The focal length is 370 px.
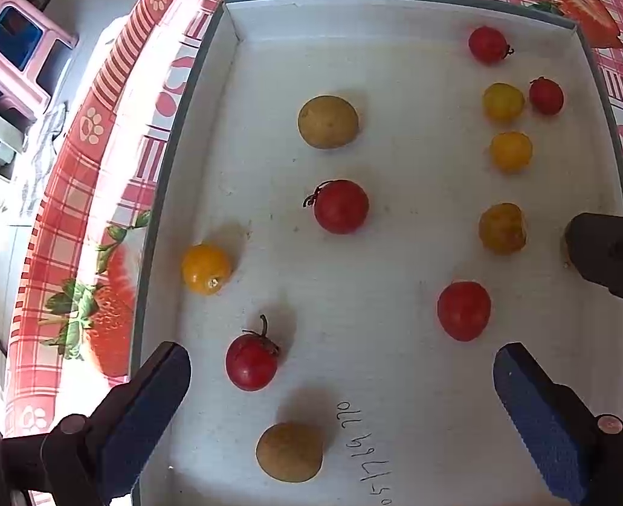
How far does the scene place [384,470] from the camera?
14.1cm

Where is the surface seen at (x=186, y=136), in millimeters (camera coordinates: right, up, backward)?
(-61, 55, -166)

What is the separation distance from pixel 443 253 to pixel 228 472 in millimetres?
143

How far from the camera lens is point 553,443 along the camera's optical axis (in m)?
0.061

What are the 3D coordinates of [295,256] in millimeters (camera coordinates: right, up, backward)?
(-7, -2, -168)

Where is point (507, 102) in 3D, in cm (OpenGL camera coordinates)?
(9.5, 7.3, -15.3)

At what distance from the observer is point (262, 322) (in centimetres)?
16.3

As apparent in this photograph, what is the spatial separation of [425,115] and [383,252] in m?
0.076

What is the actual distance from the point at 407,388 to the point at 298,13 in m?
0.203

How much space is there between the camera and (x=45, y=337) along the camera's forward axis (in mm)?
145

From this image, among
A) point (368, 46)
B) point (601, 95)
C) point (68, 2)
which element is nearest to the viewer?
point (601, 95)

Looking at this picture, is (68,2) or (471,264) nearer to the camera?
(471,264)

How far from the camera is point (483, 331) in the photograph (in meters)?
0.148

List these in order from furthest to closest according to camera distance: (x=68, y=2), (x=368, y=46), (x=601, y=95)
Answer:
(x=68, y=2), (x=368, y=46), (x=601, y=95)

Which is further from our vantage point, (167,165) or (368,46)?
(368,46)

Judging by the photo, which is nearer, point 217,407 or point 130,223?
point 217,407

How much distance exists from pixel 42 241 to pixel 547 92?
0.260 metres

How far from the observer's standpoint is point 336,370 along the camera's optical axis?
0.505ft

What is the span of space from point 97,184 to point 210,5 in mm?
144

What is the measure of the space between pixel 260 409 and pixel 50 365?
0.357 feet

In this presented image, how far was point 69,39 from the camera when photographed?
1.038 metres

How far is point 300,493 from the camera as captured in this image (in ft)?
0.474

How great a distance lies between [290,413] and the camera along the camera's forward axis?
153mm
